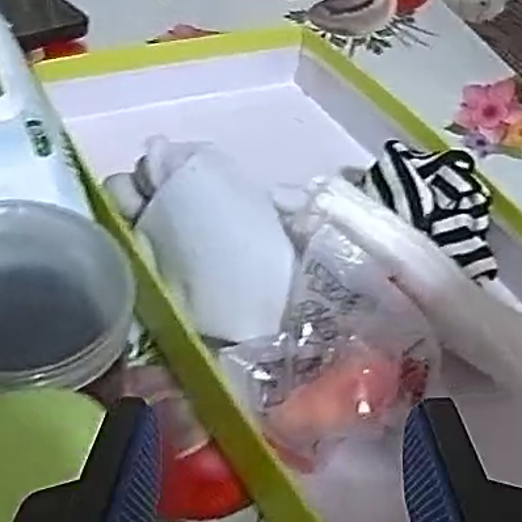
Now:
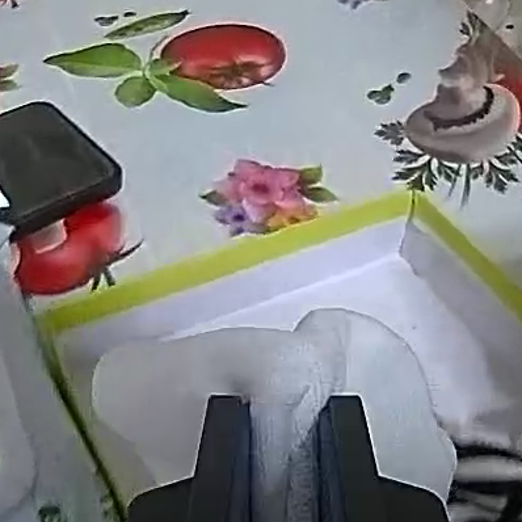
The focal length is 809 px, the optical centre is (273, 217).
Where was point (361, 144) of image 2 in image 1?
[273, 23]
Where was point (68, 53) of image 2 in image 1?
out of view
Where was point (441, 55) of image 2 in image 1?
out of view
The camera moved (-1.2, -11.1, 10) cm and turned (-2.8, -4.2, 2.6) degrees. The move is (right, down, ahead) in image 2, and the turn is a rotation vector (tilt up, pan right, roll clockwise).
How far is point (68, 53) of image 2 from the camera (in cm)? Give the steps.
In image 1: out of view, so can't triangulate
Depth ≈ 43.6 cm
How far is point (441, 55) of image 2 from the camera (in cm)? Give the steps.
In image 1: out of view, so can't triangulate
Depth ≈ 40.7 cm
